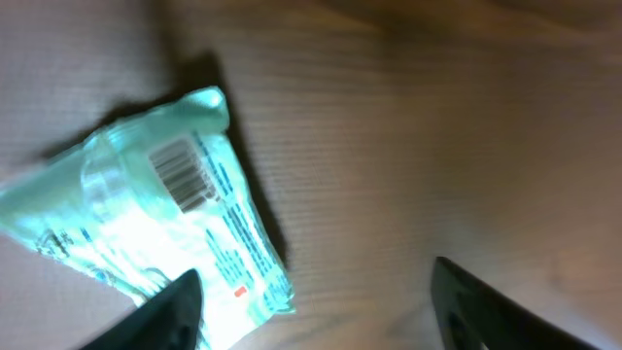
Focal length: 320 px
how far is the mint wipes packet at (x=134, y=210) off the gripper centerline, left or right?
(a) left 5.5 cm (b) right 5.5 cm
(a) left 5.5 cm
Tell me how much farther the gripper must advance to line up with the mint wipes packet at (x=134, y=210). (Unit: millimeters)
14 mm
